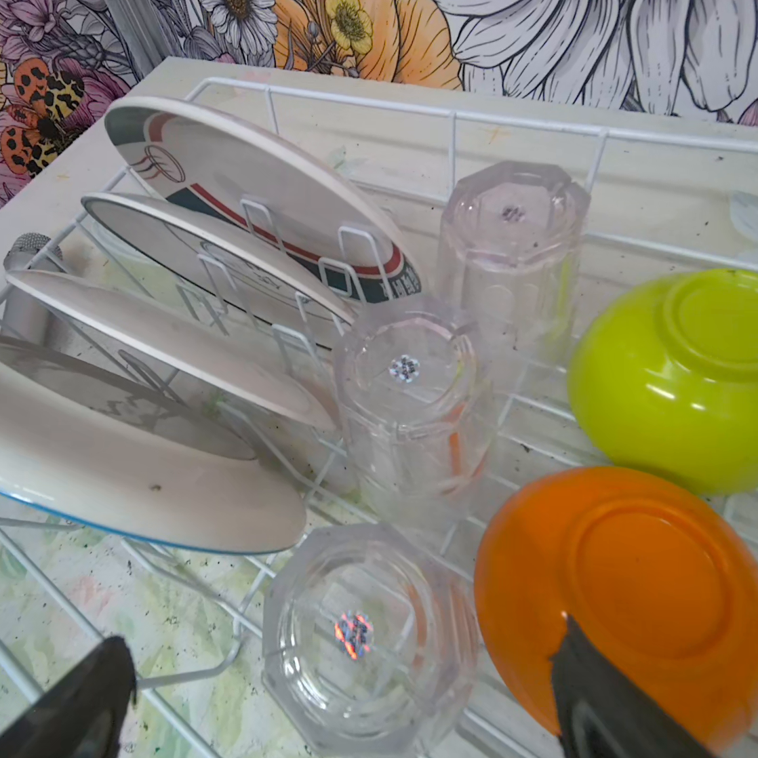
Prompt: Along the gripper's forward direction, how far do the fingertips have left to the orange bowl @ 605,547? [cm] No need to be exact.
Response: 7

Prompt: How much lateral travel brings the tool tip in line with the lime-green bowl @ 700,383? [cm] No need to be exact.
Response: 16 to the right

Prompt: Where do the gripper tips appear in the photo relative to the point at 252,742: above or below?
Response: above

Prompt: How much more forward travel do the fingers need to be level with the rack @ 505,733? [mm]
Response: 64

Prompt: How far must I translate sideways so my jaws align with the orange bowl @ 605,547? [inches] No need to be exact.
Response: 4 to the right

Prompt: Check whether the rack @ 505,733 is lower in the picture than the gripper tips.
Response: yes

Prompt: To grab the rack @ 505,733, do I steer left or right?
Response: right

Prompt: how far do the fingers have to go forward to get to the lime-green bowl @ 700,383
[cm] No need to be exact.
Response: 12

